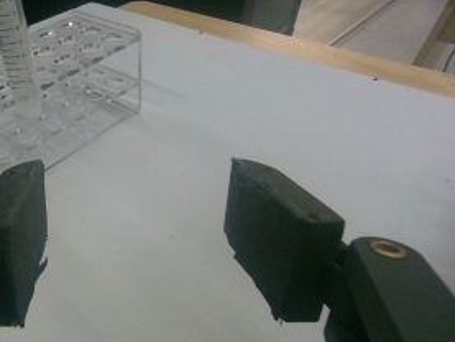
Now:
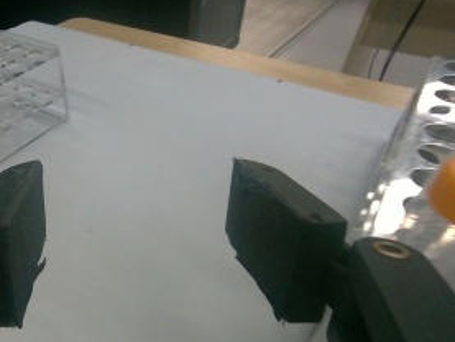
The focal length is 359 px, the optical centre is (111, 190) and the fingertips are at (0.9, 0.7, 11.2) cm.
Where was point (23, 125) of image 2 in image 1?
[95, 116]
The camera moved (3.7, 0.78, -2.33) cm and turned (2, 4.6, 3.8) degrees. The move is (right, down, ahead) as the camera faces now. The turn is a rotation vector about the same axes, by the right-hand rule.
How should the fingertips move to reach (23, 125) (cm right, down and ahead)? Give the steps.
Same point in image 1: (95, 116)
Lens distortion: small
With the camera's turn undone = (95, 116) rotated by (-2, -4.6, -3.8) degrees = (62, 131)
Disparity in x = 62 - 23 = 39 px
Pixels from centre = 62 - 111 = -49 px
Depth = (focal length * move right - pixels from centre * move ahead) / disparity = (359 * 3.7 - (-49) * (-2.33)) / 39 = (1328.3 - 114.17) / 39 = 1214.13 / 39 = 31.1 cm
Right of the camera = (x - centre x) * depth / focal length = (23 - 111) * 31.1 / 359 = -7.6 cm
Down from the camera = (y - centre y) * depth / focal length = (125 - 190) * 31.1 / 359 = -5.6 cm
Offset = (right, down, depth) - fingertips = (-7.6, -5.6, 31.1) - (0.9, 0.7, 11.2) = (-8.5, -6.3, 19.9) cm
Is that point where the fingertips would close? no
